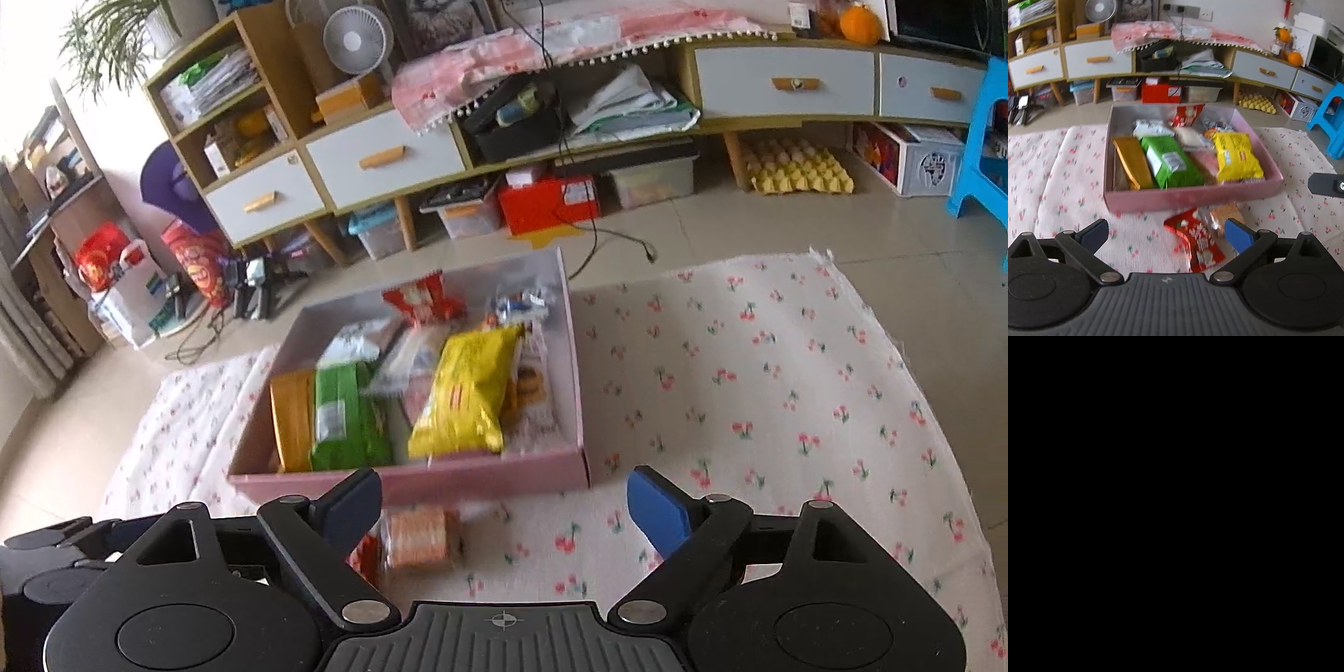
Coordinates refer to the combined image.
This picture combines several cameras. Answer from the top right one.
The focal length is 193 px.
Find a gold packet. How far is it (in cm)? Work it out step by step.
Position in the image: (1131, 160)
Endpoints: (1122, 167), (1146, 158)
Span in the image = √((1146 − 1122)² + (167 − 158)²) = 26 px
True span ≈ 3.4 cm
Distance from the camera = focal length × true span ÷ span in the image = 193 × 3.4 ÷ 26 = 25.2 cm
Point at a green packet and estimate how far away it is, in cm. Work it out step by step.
Position in the image: (1170, 160)
Endpoints: (1151, 171), (1186, 155)
Span in the image = √((1186 − 1151)² + (171 − 155)²) = 38 px
True span ≈ 5.1 cm
Distance from the camera = focal length × true span ÷ span in the image = 193 × 5.1 ÷ 38 = 25.9 cm
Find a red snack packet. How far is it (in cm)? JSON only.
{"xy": [1195, 239], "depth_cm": 20.2}
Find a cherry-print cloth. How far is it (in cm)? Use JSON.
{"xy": [1039, 181], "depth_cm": 26.2}
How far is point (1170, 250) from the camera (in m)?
0.21
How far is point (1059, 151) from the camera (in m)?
0.31
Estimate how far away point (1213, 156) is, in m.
0.28
